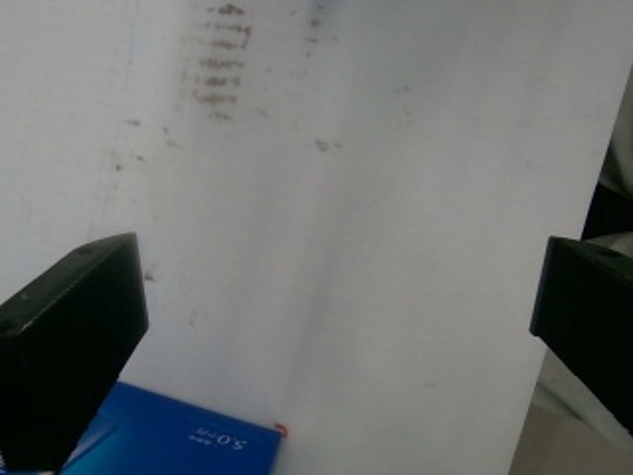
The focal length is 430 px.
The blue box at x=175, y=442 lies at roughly 24.5 centimetres from the camera.
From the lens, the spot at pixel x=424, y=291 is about 27.0 centimetres away.
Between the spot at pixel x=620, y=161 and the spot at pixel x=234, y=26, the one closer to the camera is the spot at pixel x=234, y=26.
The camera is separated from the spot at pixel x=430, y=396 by 27.4 centimetres.
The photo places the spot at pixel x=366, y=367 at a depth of 27.6 centimetres.
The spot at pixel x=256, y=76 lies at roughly 26.8 centimetres from the camera.
